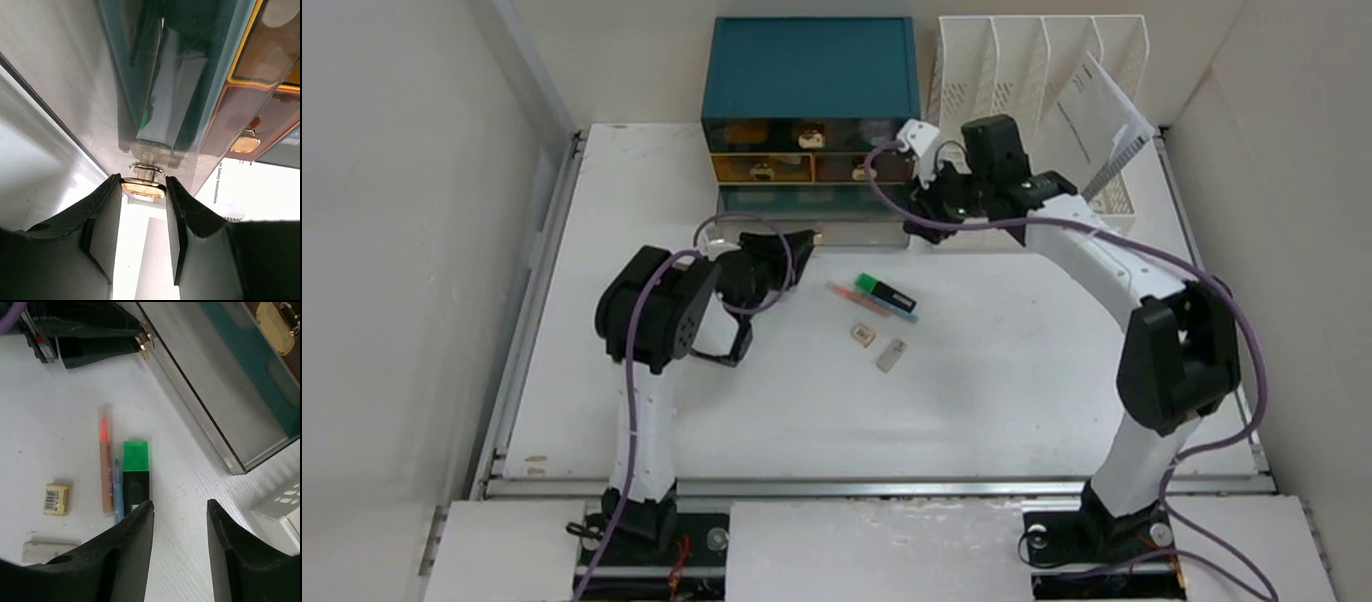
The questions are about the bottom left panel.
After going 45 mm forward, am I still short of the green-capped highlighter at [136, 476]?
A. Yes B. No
A
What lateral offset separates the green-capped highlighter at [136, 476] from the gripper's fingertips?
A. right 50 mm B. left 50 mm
B
